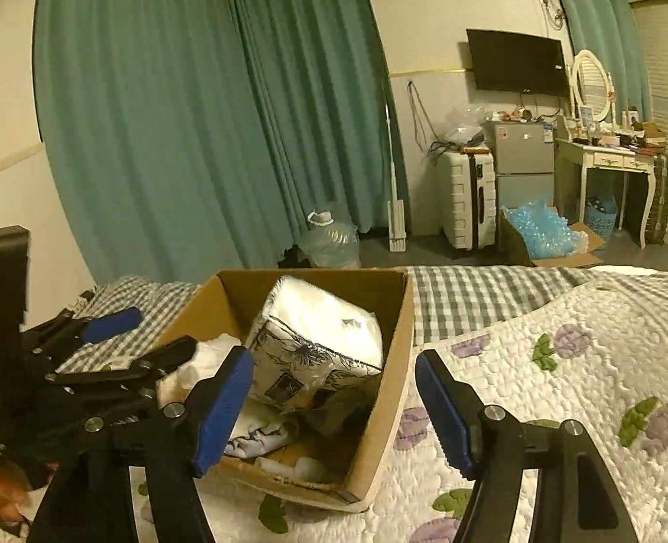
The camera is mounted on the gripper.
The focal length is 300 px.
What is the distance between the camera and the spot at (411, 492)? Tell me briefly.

From the viewpoint of this photo, the spot at (411, 492) is 184 mm away.

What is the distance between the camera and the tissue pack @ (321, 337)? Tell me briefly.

From the viewpoint of this photo, the tissue pack @ (321, 337) is 171 mm away.

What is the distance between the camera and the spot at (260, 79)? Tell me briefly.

From the viewpoint of this photo, the spot at (260, 79) is 1651 mm away.

